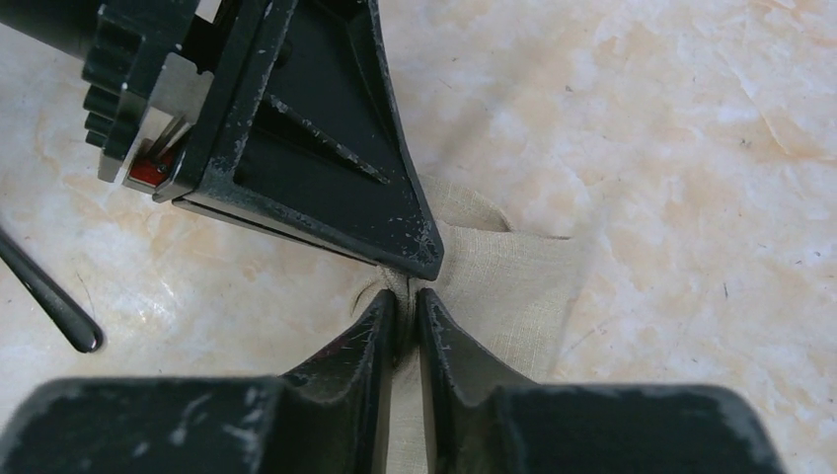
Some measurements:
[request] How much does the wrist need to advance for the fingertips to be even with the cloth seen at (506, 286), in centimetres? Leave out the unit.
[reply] 2.8
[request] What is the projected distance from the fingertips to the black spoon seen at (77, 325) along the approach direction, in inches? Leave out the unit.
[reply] 0.4
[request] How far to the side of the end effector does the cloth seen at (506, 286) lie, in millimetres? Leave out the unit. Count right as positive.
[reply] +44
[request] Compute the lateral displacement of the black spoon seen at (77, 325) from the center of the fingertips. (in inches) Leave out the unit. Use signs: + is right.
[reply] -5.7
